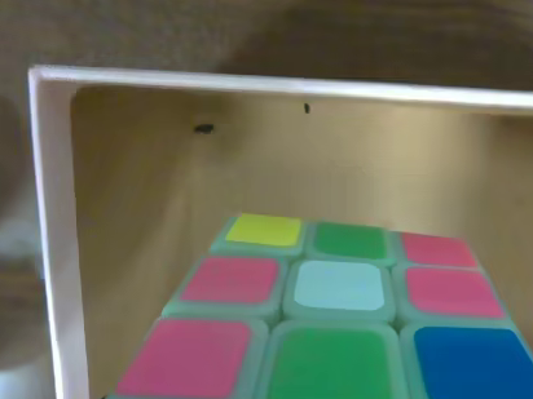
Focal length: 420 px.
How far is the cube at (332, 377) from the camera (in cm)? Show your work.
Real size ~ 2.1 cm
Endpoints: (261, 377), (404, 377)
Size in the image = 404 - 261 = 143 px
Distance = focal length * real size / size in the image = 420 * 2.1 / 143 = 6.2 cm
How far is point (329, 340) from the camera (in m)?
0.07
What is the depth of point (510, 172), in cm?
19.3
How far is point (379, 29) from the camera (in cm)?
18.3
